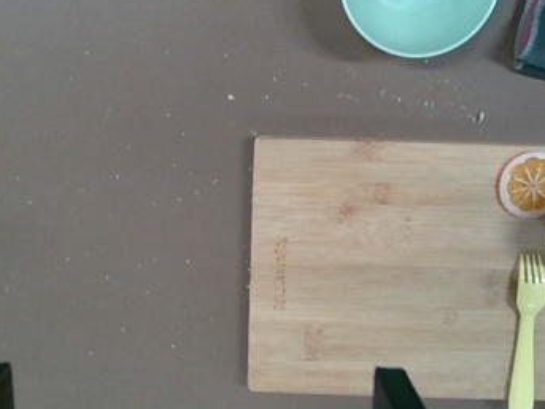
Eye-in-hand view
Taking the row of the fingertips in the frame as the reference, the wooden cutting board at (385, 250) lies above it.
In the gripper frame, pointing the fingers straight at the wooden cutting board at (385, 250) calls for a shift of 142 millimetres to the right and 63 millimetres down.
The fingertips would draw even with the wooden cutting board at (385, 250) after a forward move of 367 millimetres.
